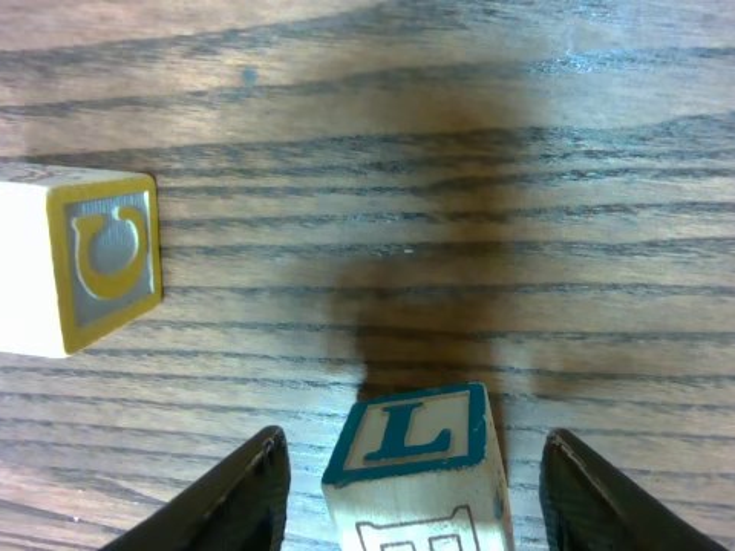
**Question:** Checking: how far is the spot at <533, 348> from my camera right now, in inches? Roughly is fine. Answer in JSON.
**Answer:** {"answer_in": 4}

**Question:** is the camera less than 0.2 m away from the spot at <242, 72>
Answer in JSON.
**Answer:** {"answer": true}

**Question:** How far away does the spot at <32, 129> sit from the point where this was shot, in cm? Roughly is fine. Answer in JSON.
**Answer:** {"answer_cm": 11}

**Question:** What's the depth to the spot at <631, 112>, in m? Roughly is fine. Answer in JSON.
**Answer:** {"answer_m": 0.09}

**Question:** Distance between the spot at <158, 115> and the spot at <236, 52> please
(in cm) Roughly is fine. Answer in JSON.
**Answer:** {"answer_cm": 2}

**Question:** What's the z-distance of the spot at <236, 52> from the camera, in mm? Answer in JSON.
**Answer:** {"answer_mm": 99}

